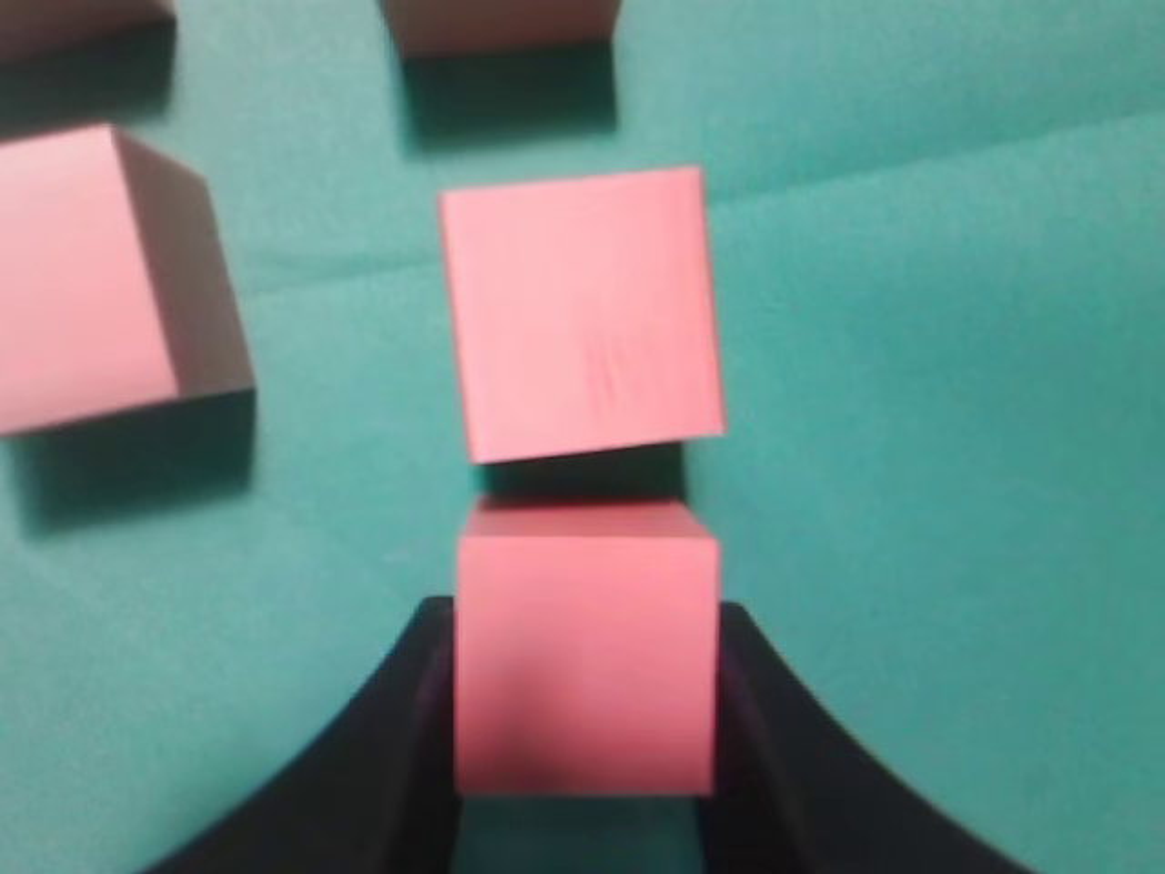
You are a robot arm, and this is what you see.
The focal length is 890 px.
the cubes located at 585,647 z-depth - 0.100 metres.
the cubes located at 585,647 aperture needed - 0.029 metres.
